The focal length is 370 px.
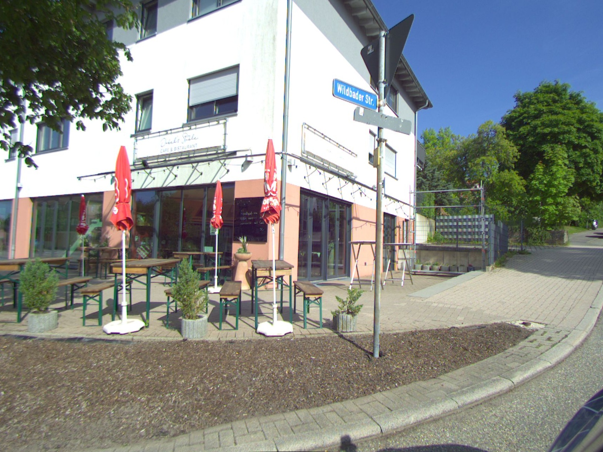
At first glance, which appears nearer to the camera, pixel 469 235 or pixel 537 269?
pixel 537 269

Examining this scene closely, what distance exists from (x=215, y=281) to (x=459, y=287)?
5634 mm

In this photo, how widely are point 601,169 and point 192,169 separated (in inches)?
1079

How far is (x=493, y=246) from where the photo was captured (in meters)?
11.0

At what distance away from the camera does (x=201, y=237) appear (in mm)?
9756

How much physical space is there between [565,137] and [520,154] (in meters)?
3.19

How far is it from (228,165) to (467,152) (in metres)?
22.4

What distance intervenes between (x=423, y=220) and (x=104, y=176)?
54.4 ft

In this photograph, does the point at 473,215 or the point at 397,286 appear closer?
the point at 397,286

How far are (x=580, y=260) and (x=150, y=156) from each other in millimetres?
14187

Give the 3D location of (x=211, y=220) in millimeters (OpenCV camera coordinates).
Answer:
(-1866, -101, 7685)

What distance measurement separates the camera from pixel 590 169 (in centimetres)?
2494

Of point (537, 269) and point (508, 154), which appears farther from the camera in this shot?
point (508, 154)

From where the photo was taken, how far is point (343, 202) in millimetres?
12396

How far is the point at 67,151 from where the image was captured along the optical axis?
519 inches

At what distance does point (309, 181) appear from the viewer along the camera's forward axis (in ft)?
33.1

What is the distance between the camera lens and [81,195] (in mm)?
12663

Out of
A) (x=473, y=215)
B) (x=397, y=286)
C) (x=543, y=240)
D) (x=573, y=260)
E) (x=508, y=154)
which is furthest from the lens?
(x=508, y=154)

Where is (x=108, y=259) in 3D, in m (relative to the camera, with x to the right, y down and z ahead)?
(-5.84, 0.98, 11.20)

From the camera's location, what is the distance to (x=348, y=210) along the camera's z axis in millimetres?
12746

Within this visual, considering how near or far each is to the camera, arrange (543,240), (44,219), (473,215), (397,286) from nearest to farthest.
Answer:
1. (397,286)
2. (44,219)
3. (543,240)
4. (473,215)

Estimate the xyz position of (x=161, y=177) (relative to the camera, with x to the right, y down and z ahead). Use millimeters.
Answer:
(-3974, -1332, 10523)

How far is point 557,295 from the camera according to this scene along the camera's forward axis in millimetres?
7142
